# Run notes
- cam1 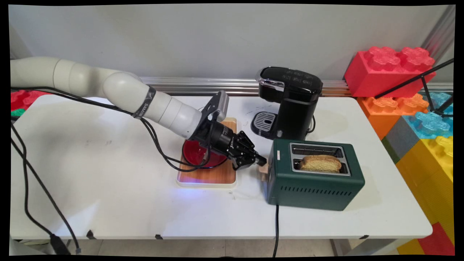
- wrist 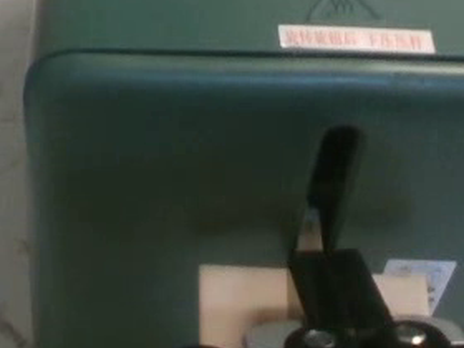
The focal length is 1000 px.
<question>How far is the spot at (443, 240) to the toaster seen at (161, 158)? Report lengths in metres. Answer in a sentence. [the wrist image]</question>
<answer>Between the spot at (443, 240) and the toaster seen at (161, 158), the distance is 0.071 m.</answer>
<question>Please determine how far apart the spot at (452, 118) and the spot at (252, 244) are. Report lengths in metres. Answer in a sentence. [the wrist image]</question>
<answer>The distance from the spot at (452, 118) to the spot at (252, 244) is 0.055 m.</answer>
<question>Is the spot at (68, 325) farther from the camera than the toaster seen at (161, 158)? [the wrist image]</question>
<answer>Yep</answer>
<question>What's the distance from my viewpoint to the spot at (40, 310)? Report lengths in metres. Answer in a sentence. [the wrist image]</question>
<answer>The spot at (40, 310) sits 0.257 m from the camera.</answer>
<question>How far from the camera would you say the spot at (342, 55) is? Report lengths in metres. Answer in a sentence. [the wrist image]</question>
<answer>Measured from the camera, the spot at (342, 55) is 0.198 m away.</answer>
